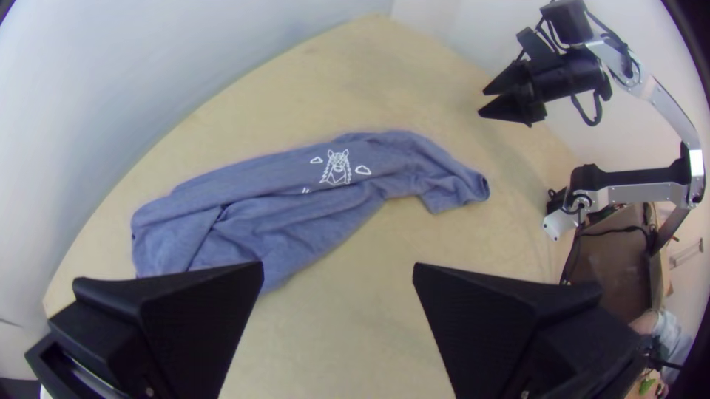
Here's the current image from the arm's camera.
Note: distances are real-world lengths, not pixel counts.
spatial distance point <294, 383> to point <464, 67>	0.75m
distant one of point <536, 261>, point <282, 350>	point <536, 261>
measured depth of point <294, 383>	0.27m
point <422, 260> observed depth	0.34m
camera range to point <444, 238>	0.36m
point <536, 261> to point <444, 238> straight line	0.20m
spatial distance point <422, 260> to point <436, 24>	0.98m
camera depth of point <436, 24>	0.80m
